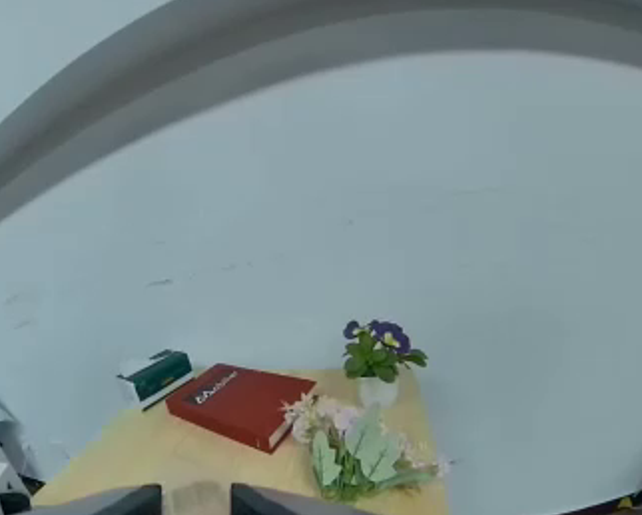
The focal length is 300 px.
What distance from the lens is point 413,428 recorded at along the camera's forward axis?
43.3cm

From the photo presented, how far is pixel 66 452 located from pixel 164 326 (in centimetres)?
84.9

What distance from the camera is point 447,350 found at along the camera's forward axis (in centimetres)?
65.9

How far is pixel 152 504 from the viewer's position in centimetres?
6.5

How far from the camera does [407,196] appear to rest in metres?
0.62

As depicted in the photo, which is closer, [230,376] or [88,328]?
[230,376]

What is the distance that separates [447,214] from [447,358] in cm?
29.1

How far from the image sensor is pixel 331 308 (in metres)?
0.65

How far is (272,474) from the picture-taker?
1.133 ft

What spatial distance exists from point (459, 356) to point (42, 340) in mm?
1187

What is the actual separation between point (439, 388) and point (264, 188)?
57.0 cm

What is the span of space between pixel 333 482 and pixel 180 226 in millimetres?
575

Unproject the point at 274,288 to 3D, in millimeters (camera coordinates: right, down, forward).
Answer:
(-97, 64, 647)

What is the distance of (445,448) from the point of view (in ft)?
2.27

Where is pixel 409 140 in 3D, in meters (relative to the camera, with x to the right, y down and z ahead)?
(0.172, -0.219, 0.612)

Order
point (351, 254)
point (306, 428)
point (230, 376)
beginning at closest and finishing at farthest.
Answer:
point (306, 428) → point (230, 376) → point (351, 254)

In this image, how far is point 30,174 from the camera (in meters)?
0.60

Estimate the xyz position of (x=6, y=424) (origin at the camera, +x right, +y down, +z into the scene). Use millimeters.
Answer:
(-1403, 718, 722)

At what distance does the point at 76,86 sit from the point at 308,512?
0.81 meters

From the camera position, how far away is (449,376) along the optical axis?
666 millimetres

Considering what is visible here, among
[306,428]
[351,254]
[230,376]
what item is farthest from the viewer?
[351,254]
